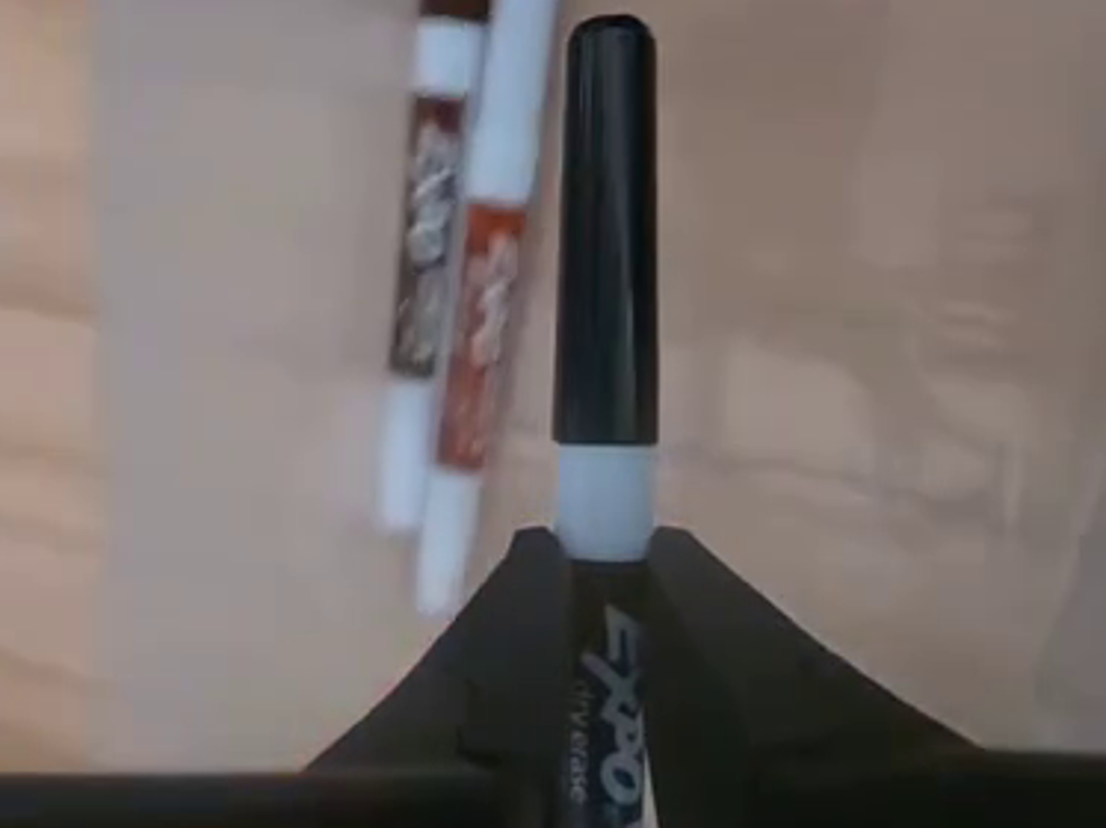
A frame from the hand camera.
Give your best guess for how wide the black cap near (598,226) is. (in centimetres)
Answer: ~1.0cm
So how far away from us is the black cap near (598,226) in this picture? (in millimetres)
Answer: ~102mm
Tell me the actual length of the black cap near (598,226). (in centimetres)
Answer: ~4.6cm
